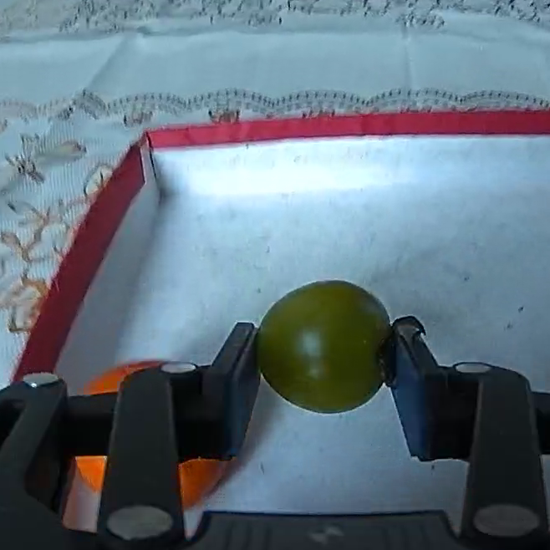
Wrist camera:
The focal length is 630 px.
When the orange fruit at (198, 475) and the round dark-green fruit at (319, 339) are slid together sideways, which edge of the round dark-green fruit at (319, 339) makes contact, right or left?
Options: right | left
left

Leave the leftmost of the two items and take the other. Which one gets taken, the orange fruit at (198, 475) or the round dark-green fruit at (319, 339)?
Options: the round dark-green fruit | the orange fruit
the round dark-green fruit

